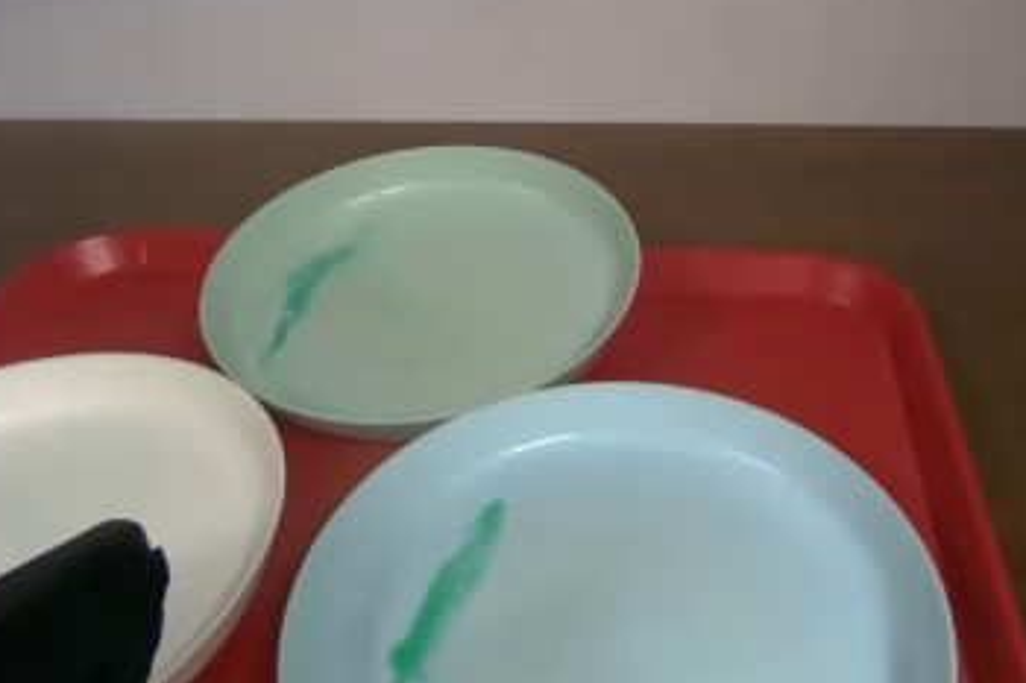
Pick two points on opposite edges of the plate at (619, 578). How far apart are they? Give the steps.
Real size: about 18.7 cm
Opposite edges: (303, 570), (933, 570)
Apparent size = 933 - 303 = 630 px
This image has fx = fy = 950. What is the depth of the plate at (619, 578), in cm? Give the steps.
Depth = focal length * real size / apparent size = 950 * 18.7 / 630 = 28.2 cm
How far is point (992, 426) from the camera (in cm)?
36.5
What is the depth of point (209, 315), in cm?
39.1
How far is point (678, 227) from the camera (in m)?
0.504
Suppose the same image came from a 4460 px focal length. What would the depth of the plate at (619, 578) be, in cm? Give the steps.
Depth = focal length * real size / apparent size = 4460 * 18.7 / 630 = 132.4 cm
